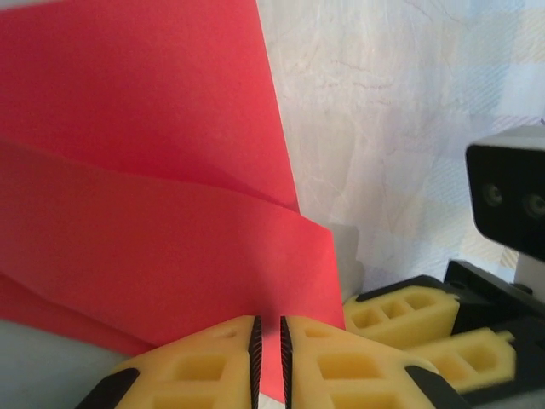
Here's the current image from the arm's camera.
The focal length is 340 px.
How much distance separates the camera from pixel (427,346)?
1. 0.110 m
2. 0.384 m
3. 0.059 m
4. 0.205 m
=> 1.
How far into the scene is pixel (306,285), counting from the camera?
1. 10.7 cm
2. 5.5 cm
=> 1.
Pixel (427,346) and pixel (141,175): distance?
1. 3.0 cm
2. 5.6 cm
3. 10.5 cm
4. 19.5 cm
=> 3.
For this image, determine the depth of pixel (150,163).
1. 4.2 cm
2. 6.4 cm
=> 2.
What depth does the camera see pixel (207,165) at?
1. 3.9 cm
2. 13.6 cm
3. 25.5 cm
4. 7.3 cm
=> 4.
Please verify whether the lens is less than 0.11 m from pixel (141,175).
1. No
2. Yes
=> 2.
